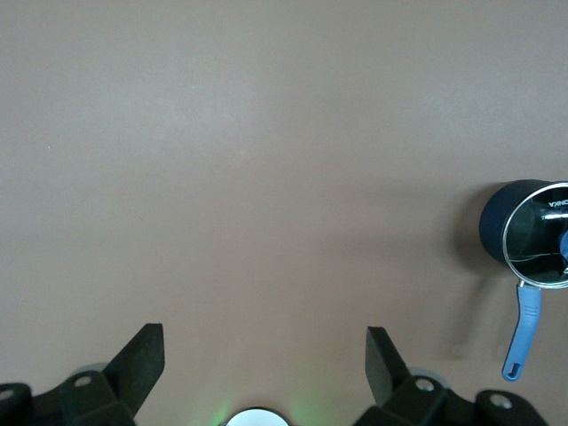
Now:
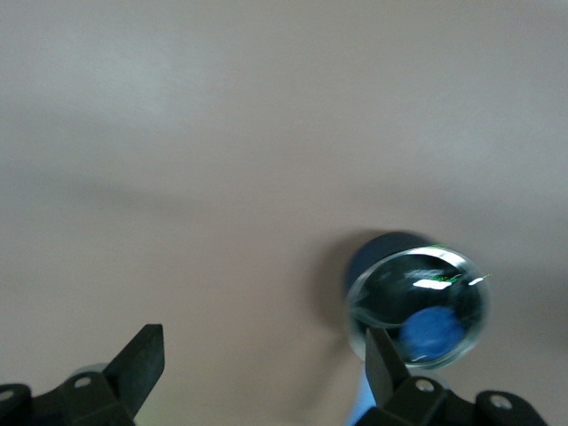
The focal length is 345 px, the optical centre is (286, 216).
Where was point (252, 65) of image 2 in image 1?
[385, 75]
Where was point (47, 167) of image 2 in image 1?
[235, 183]
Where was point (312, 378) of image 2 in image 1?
[462, 317]
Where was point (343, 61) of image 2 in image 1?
[455, 58]
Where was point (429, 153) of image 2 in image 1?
[533, 115]
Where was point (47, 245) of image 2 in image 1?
[239, 245]
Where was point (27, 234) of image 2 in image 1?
[223, 239]
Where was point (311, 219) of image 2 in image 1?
[445, 185]
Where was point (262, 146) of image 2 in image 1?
[400, 135]
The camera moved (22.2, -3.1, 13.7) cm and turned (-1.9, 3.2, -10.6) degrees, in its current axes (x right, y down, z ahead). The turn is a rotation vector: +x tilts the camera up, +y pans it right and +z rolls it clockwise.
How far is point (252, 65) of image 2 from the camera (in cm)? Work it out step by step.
In image 1: (385, 75)
Lens distortion: small
Without the rotation = (385, 75) rotated by (1.9, -3.2, 10.6) degrees = (391, 83)
Parallax in x = 391 - 252 = 139 px
Pixels from centre = 391 - 286 = 105 px
Depth = (focal length * move right - pixels from centre * move ahead) / parallax = (345 * 22.2 - 105 * 13.7) / 139 = (7659 - 1438.5) / 139 = 6220.5 / 139 = 44.8 cm
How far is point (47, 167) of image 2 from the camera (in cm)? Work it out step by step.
In image 1: (235, 183)
Lens distortion: small
Without the rotation = (235, 183) rotated by (1.9, -3.2, 10.6) degrees = (223, 160)
Parallax in x = 223 - 47 = 176 px
Pixels from centre = 223 - 286 = -63 px
Depth = (focal length * move right - pixels from centre * move ahead) / parallax = (345 * 22.2 - (-63) * 13.7) / 176 = (7659 - (-863.1)) / 176 = 8522.1 / 176 = 48.4 cm
